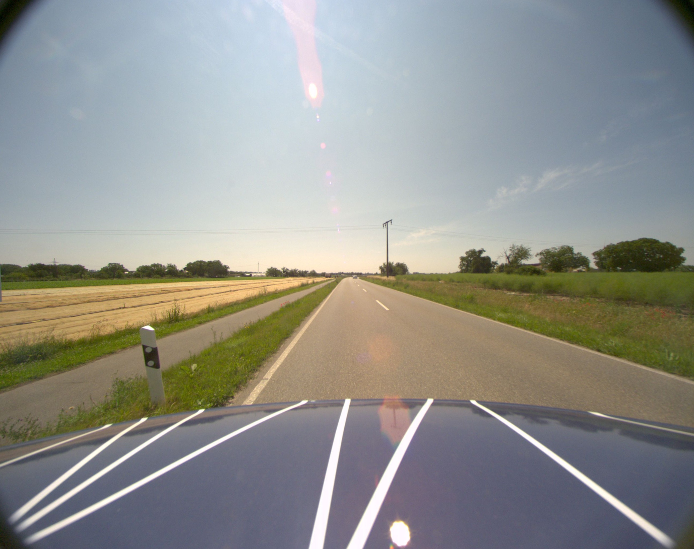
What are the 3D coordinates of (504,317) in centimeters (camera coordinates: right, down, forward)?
(588, 151, 915)

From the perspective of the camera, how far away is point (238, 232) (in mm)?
41122

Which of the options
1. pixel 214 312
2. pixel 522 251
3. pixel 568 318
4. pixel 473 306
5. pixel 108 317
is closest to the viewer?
pixel 568 318

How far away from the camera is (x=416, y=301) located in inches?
590

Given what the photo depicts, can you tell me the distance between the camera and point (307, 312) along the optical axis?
10218 millimetres

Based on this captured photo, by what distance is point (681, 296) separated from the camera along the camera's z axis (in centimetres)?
1192

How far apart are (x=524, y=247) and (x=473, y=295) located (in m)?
61.4

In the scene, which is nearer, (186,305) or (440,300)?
(440,300)

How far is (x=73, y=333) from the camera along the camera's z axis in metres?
10.8

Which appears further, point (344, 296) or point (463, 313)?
point (344, 296)

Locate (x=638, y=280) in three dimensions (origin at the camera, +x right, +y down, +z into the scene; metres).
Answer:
(19.99, 0.22, 16.81)

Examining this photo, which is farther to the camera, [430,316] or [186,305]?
[186,305]

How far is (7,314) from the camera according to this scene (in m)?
18.6

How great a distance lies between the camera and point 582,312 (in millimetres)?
9306

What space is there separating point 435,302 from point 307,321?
824 cm

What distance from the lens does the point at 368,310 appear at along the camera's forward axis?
11.2 meters

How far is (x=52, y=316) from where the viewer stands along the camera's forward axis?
660 inches

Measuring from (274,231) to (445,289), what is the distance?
31.3 metres

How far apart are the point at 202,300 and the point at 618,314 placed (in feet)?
95.9

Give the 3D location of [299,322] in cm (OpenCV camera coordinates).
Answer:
(-166, 154, 832)

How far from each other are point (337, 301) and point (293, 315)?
19.4 feet

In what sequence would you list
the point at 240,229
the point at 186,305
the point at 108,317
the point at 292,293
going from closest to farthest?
1. the point at 108,317
2. the point at 186,305
3. the point at 292,293
4. the point at 240,229

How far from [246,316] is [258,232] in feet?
106
